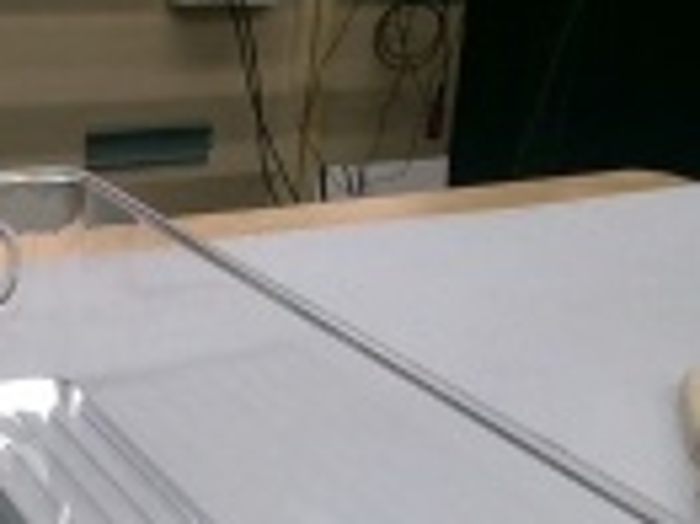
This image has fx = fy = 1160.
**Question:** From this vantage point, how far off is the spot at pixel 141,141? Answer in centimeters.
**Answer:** 172.8 cm

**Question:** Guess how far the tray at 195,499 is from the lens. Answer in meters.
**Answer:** 0.316 m

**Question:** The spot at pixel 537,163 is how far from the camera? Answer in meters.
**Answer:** 1.750 m

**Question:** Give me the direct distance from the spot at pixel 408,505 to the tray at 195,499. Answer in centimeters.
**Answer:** 9.1 cm

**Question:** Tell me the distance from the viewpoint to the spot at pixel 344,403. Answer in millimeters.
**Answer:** 255 mm

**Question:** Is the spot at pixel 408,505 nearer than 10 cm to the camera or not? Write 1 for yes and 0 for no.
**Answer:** 0

